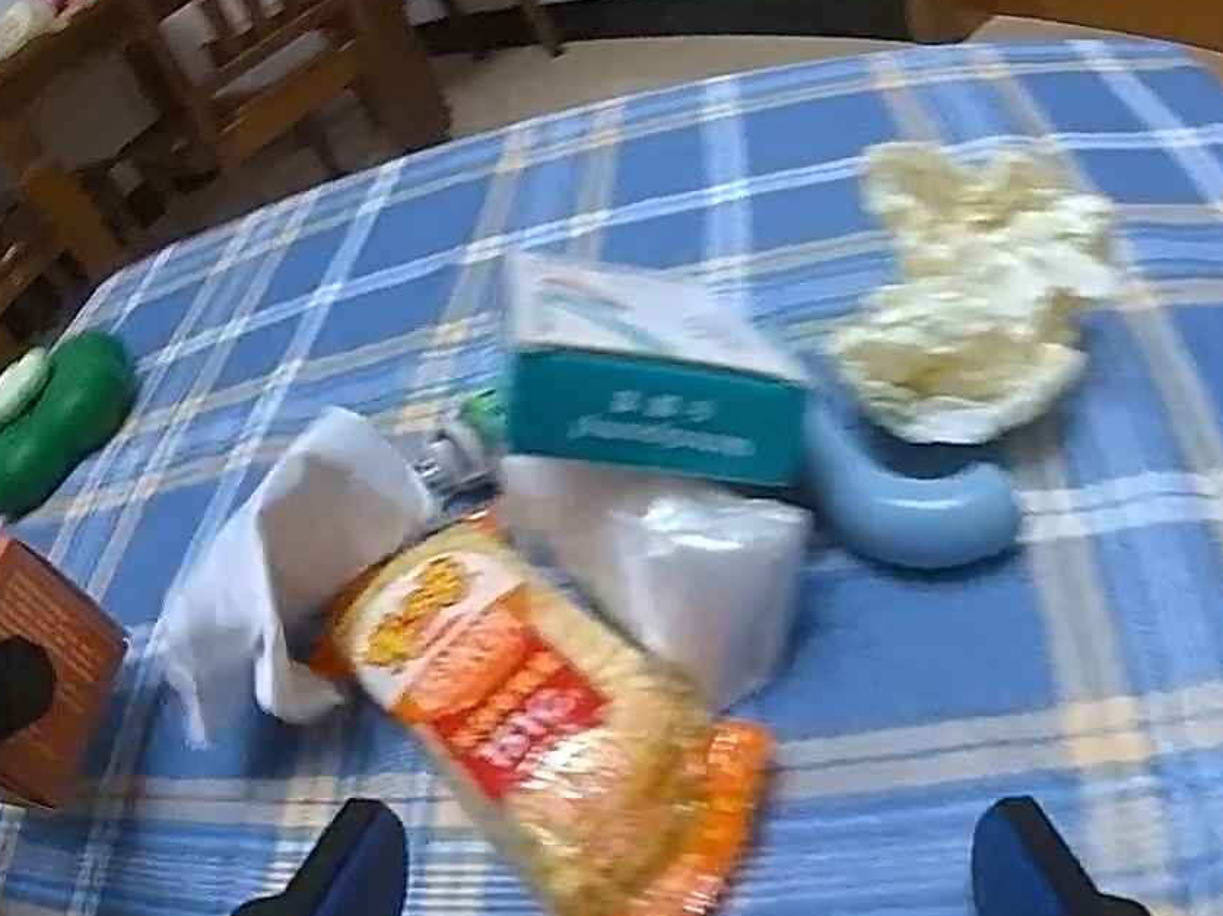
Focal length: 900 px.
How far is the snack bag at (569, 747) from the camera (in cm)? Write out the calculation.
Real size ≈ 4.2 cm
Endpoints: (472, 817), (676, 672)
Apparent size = √((676 − 472)² + (817 − 672)²) = 250 px
Distance from the camera = focal length × real size ÷ apparent size = 900 × 4.2 ÷ 250 = 15.1 cm
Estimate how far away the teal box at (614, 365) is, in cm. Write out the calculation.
Real size ≈ 4.8 cm
Endpoints: (509, 351), (804, 392)
Apparent size = √((804 − 509)² + (392 − 351)²) = 298 px
Distance from the camera = focal length × real size ÷ apparent size = 900 × 4.8 ÷ 298 = 14.5 cm
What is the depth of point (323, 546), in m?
0.165
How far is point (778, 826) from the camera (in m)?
0.143
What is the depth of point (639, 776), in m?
0.138
